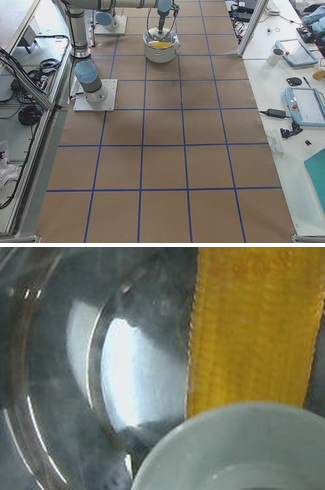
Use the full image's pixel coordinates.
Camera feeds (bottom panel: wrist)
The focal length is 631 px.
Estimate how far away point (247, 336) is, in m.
0.232
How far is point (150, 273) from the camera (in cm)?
26.8
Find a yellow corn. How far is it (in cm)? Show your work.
Location: (257, 313)
Opposite edges: (194, 294), (322, 307)
Size in pixels = sqrt((322 - 194)^2 + (307 - 294)^2) = 129 px
Real size: about 4.9 cm
Distance = focal length * real size / size in pixels = 631 * 4.9 / 129 = 24.0 cm
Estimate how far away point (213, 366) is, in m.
0.239
